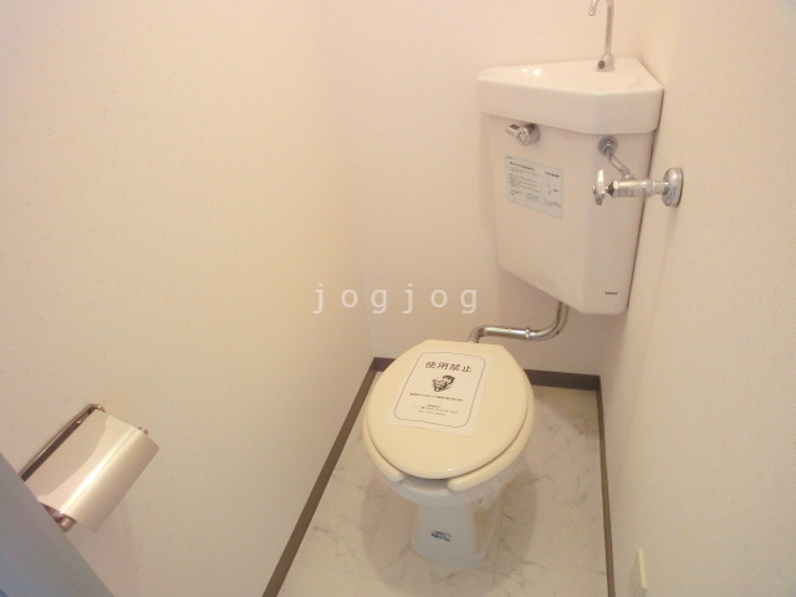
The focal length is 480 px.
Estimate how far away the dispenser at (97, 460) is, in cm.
57.9
